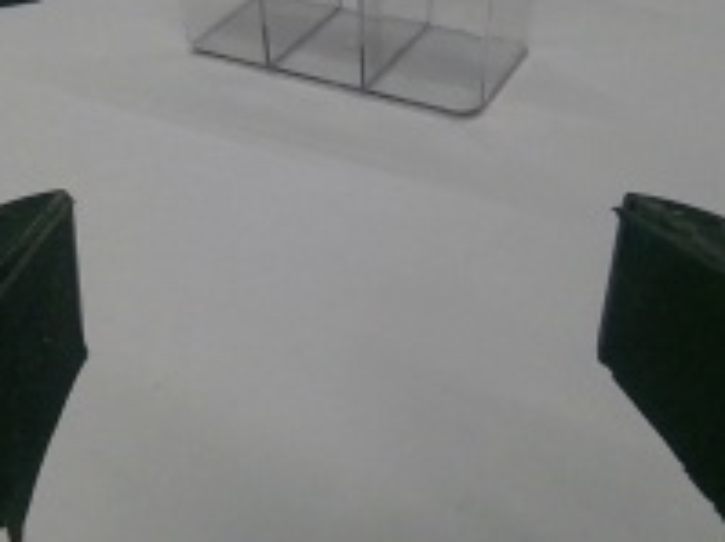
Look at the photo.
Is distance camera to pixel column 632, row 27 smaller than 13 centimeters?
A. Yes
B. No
B
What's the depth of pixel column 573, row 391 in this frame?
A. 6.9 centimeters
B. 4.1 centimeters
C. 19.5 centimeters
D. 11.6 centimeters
C
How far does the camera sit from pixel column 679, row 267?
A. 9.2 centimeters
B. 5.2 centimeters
A
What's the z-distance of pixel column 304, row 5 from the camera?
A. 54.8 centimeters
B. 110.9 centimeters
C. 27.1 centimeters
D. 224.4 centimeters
C
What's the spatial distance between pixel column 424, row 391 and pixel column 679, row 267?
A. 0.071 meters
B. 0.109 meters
B
